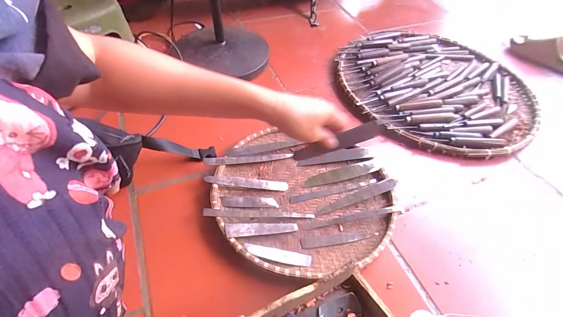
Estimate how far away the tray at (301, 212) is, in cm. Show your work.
Opposite edges: (203, 209), (400, 209)
True span ≈ 38.7 cm
Span in the image = 400 - 203 = 197 px
Focal length ≈ 300 px
Distance = focal length * true span / span in the image = 300 * 38.7 / 197 = 58.9 cm
